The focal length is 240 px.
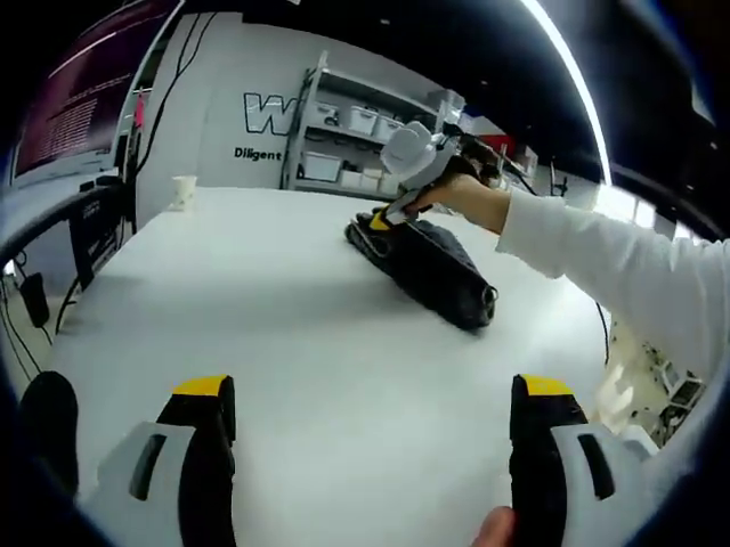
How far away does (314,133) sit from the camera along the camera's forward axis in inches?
92.90

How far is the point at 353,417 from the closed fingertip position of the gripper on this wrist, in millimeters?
49

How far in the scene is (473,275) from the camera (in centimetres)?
31.0

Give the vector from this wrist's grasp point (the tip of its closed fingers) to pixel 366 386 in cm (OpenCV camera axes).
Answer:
(0.0, 3.5, 4.5)

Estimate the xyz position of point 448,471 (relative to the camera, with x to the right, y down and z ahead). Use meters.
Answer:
(0.050, 0.124, 0.108)

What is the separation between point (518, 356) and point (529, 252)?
0.414ft

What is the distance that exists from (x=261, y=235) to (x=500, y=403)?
443mm

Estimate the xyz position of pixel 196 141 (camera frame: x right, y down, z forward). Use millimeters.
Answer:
(-1714, -1309, 1661)

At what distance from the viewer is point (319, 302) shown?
0.859 feet

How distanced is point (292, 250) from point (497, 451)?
15.09 inches

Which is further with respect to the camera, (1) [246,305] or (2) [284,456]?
(1) [246,305]

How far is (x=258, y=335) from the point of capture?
0.189 m

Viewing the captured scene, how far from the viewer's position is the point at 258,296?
241 millimetres

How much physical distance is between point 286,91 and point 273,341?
2838 millimetres

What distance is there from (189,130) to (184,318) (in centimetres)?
255.0

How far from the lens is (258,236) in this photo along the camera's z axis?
406 mm

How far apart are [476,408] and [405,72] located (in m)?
3.736

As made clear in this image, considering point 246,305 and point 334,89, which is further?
point 334,89

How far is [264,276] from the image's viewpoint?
0.284 m

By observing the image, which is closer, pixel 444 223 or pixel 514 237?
pixel 514 237

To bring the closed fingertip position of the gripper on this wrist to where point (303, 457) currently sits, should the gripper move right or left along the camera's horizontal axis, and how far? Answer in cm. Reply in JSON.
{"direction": "left", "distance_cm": 3.5}

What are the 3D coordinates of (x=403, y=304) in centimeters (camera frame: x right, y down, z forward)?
(4.2, 3.9, 29.9)

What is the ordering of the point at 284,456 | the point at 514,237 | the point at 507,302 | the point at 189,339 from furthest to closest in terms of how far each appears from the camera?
1. the point at 507,302
2. the point at 514,237
3. the point at 189,339
4. the point at 284,456

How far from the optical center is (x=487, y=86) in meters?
2.442

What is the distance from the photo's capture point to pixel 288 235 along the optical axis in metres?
0.446

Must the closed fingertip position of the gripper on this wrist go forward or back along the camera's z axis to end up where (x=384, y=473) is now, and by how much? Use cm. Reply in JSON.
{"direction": "back", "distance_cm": 2.0}

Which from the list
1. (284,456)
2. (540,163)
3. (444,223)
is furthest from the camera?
(540,163)
